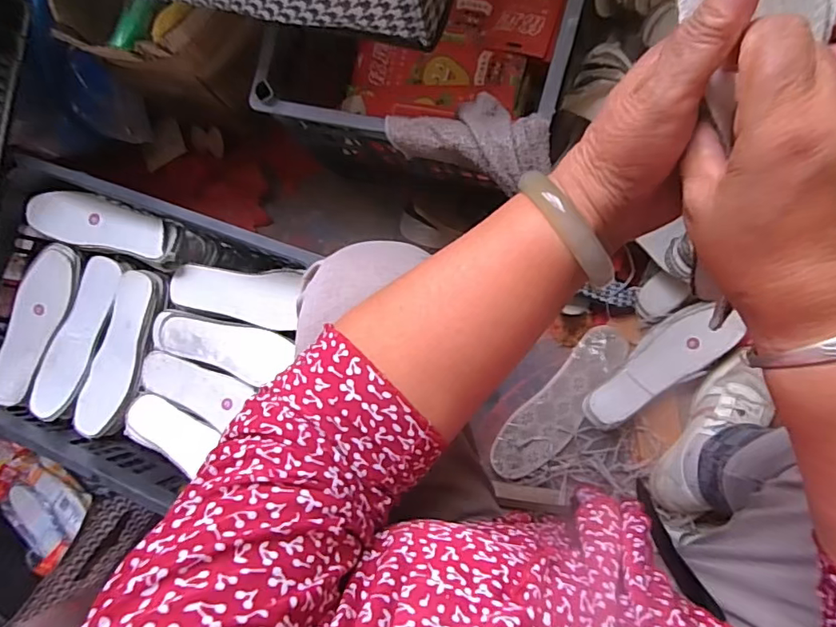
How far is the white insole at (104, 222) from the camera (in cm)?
66.6
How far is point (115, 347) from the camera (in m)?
0.68
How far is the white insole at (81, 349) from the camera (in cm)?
69.6
